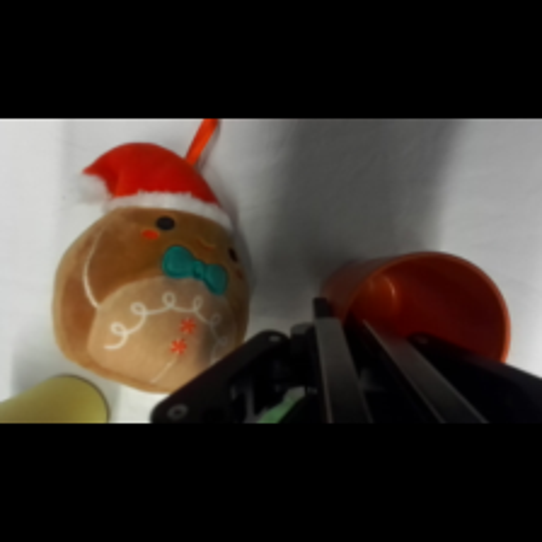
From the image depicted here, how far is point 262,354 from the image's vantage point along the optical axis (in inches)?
4.12

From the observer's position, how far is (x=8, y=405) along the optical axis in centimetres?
16.7

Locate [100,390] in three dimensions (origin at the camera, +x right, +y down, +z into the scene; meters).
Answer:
(-0.125, 0.085, 0.213)

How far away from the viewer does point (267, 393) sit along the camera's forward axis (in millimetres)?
109

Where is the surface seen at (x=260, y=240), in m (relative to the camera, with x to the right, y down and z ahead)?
(-0.008, -0.023, 0.198)

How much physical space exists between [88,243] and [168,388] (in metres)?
0.076

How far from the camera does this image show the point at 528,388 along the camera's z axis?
0.082m

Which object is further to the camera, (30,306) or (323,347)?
(30,306)

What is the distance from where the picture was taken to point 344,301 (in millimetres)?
135

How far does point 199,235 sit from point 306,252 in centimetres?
8.1

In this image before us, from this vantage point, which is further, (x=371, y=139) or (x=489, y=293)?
(x=371, y=139)

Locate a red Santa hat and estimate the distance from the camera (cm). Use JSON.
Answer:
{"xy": [151, 175], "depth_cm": 14.4}

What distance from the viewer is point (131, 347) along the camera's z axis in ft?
0.404

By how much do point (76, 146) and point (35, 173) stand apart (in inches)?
1.29

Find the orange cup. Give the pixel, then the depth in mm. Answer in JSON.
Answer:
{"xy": [427, 301], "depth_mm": 171}

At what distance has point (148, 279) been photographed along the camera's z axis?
0.414 ft

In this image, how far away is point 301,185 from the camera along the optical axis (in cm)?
19.3

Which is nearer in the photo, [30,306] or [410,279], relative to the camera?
[410,279]

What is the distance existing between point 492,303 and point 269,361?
0.106 metres
